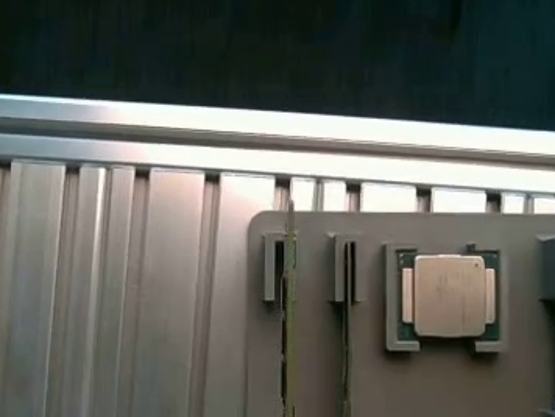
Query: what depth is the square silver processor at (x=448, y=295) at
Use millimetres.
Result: Roughly 322mm.
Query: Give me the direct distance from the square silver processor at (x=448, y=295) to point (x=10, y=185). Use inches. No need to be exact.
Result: Somewhere around 10in.
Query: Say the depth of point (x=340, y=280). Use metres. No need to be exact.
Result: Somewhere near 0.31m.
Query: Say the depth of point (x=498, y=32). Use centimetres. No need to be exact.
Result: Maybe 129cm.
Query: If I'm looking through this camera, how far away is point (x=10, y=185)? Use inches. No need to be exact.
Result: I'd say 14in.
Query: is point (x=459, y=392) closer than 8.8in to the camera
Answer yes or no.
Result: No.
